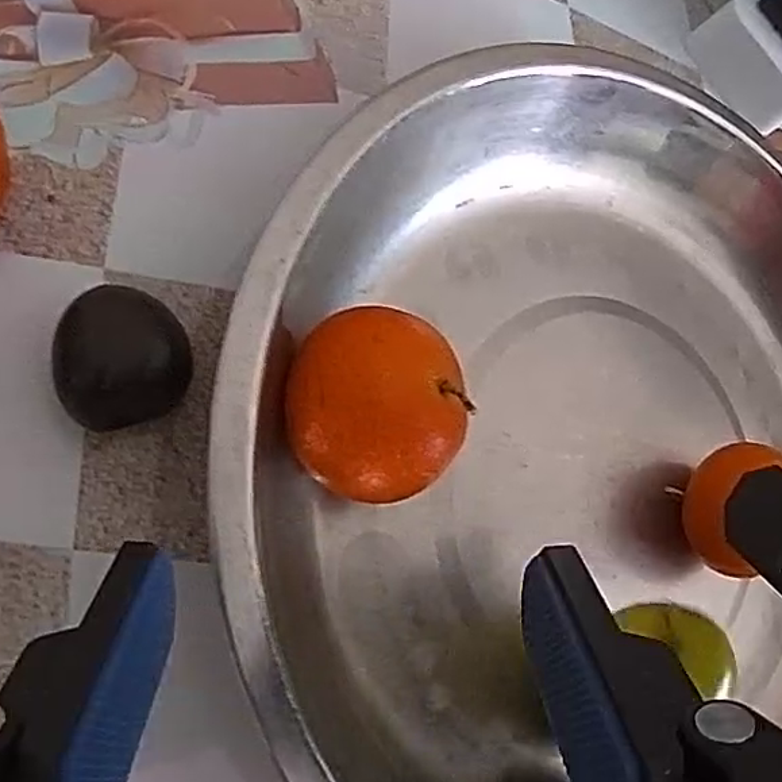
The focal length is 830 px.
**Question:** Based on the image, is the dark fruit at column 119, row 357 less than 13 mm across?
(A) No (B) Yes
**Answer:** (A)

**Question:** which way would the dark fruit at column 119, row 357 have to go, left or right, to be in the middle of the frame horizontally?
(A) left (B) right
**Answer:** (B)

